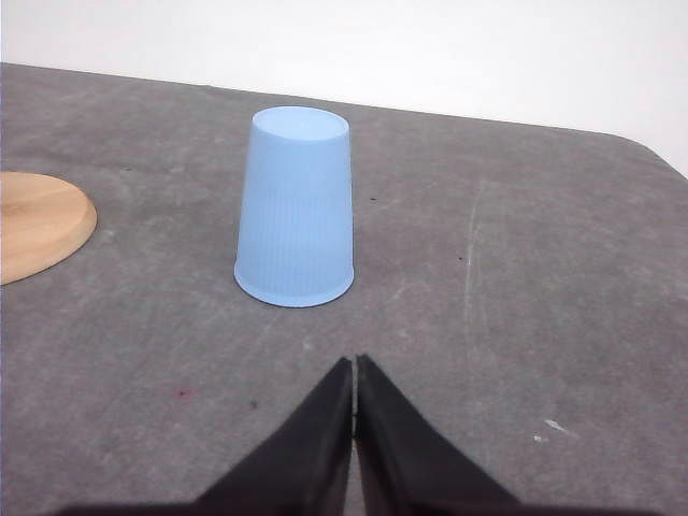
- Compute the depth of pixel (519, 386) in camera coordinates. [mm] Answer in a sentence.
- I'd say 277 mm.
- Estimate how far from the lens pixel (203, 232) is. [mm] Tell me briefly.
- Roughly 374 mm from the viewpoint.
- Straight-line distance, pixel (599, 339) to pixel (203, 232)? [mm] Answer in a sentence.
- My estimate is 290 mm.
- whether pixel (401, 92) is farther from the viewer than pixel (599, 339)
(Y/N)
- Y.
- What distance is pixel (428, 63) from the camera at? [mm] Tell me briefly.
- 659 mm or so.
- Next, the distance between pixel (428, 63) and pixel (169, 486). [mm] Answer in a sentence.
- That's roughly 604 mm.
- How far from the camera would you say pixel (169, 486) is? [mm] Tell me briefly.
- Around 207 mm.
- How far is pixel (161, 340) from where the picture was taken? [mm] Answer in a sentence.
- Its depth is about 277 mm.
